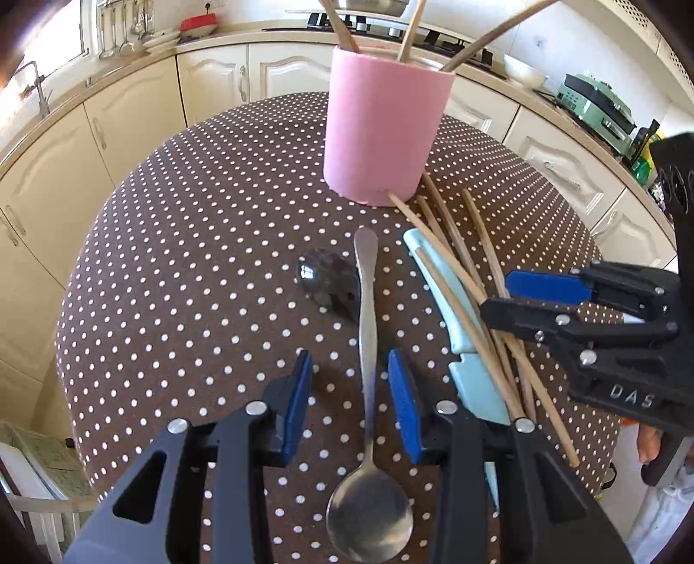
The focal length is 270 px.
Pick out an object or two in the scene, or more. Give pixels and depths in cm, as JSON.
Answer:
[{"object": "metal spoon", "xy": [368, 347], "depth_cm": 13.4}, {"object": "round table", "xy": [173, 260], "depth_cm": 14.9}, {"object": "dark spoon", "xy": [328, 282], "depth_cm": 14.4}, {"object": "pink holder", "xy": [385, 134], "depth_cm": 14.4}, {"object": "pale blue knife", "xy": [451, 316], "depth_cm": 14.3}]

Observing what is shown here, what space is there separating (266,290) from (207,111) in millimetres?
1105

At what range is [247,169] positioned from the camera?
20.3 cm

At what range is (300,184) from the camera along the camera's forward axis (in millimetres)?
197

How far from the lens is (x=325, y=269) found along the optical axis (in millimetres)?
146

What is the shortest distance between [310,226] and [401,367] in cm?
11.3

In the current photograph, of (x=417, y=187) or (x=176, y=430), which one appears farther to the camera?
(x=417, y=187)

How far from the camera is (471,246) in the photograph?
18.6 centimetres

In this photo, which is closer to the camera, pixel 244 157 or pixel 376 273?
pixel 376 273

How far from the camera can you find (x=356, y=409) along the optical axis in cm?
12.0

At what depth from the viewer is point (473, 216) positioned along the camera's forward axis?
20.0 centimetres

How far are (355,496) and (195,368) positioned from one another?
0.329 feet

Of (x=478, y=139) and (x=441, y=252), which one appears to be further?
(x=478, y=139)

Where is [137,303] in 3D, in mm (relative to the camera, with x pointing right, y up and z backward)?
(-133, -8, -129)

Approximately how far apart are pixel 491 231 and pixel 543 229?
3.41 inches

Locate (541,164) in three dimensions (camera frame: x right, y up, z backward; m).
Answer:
(0.528, 0.347, -0.531)

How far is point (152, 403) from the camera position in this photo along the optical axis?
0.336 feet

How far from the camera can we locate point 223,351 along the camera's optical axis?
125 millimetres
